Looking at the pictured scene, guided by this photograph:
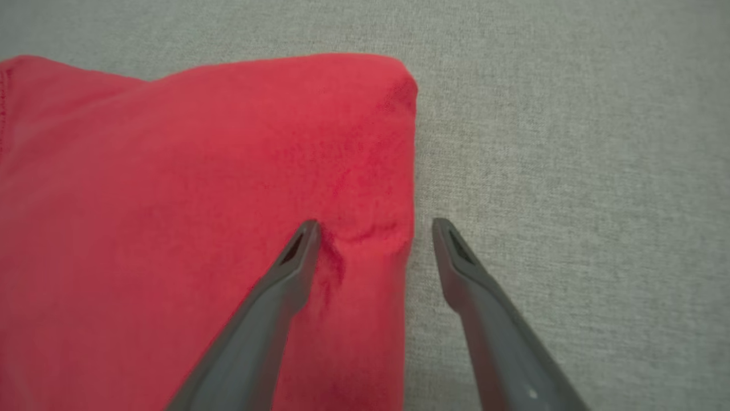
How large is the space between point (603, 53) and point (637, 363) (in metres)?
0.16

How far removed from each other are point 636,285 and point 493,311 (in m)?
0.09

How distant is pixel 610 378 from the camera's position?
0.10 m

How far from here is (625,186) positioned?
0.12m

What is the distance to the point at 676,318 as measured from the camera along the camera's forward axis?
4.12 inches

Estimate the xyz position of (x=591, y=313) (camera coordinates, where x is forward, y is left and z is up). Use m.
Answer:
(0.108, -0.089, -0.043)

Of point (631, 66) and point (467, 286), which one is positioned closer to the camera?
point (467, 286)

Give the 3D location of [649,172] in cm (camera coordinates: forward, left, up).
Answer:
(12.5, -13.1, 1.5)

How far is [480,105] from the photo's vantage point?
5.62 inches

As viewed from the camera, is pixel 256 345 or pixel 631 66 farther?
pixel 631 66

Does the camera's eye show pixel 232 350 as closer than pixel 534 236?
Yes

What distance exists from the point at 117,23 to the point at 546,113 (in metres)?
0.29

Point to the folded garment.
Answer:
(199, 172)

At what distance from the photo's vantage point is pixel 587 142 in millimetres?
132

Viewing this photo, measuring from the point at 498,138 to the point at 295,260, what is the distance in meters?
0.11

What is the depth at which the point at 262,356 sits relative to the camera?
63mm

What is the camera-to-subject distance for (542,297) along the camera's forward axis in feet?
0.36

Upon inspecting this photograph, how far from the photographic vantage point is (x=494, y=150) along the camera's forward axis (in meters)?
0.13
